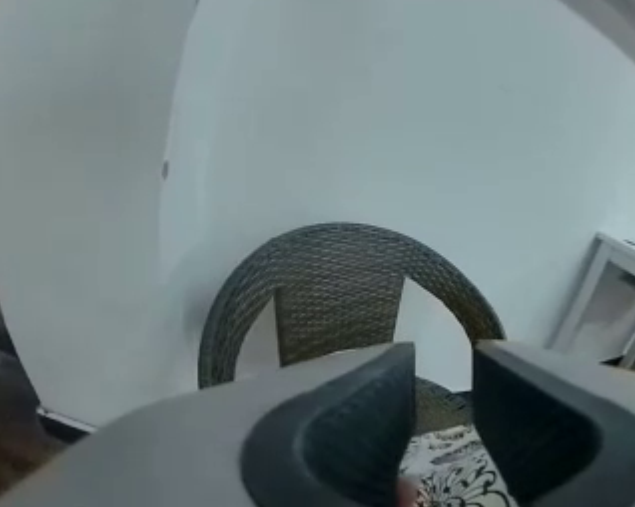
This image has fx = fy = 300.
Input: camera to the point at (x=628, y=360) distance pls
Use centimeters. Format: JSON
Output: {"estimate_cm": 108.7}
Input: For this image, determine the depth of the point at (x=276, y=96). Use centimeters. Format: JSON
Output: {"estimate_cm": 54.4}
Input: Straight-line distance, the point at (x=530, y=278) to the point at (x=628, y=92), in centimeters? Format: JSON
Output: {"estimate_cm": 68.0}
